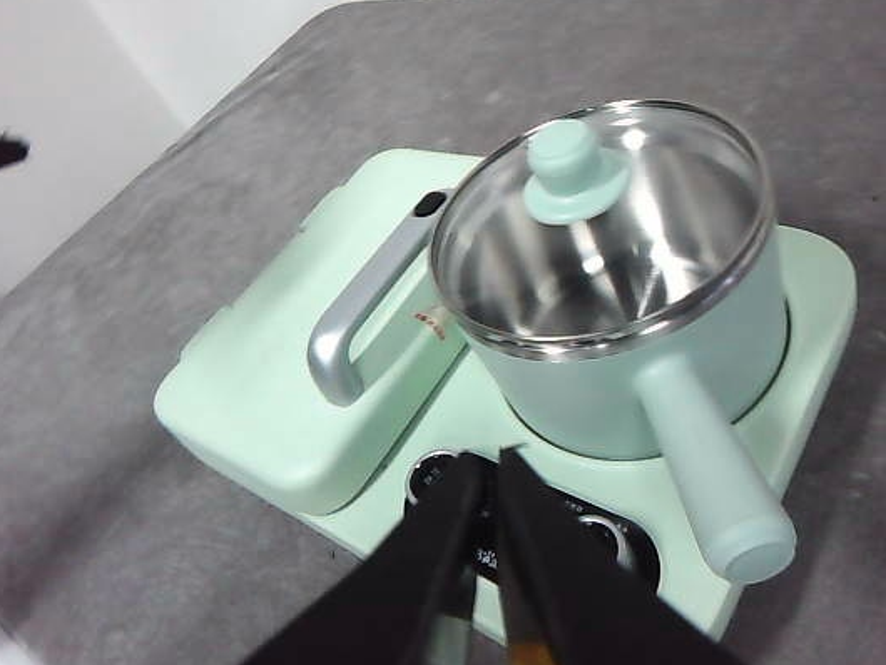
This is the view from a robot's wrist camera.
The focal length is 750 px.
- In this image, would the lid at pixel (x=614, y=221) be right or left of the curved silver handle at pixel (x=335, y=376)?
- Right.
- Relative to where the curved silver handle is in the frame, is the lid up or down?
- Up.
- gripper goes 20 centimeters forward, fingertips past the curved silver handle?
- No.
